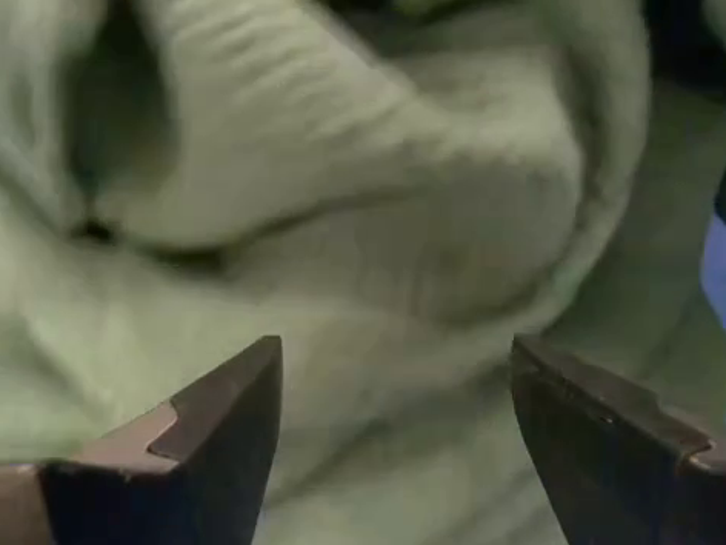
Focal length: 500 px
### Find the depth of the spot at pixel (213, 441). No need to be exact. Reply in plain English.
The spot at pixel (213, 441) is at a depth of 6 cm.

### what depth is the spot at pixel (199, 391) at
No need to be exact. Reply in plain English.
Measured from the camera, the spot at pixel (199, 391) is 7 cm away.

### Give me the depth of the spot at pixel (691, 427). No need to be exact. Reply in plain English.
The camera is separated from the spot at pixel (691, 427) by 7 cm.

### please estimate depth for the spot at pixel (696, 431)
No need to be exact. Reply in plain English.
From where the picture was taken, the spot at pixel (696, 431) is about 6 cm away.

### is the spot at pixel (609, 464) further away than 3.3 cm from cam
Yes or no?
yes

### Tell me the distance between the camera and the spot at pixel (282, 328). No need to be exact. Reply in plain English.
The spot at pixel (282, 328) appears at a camera distance of 14 cm.

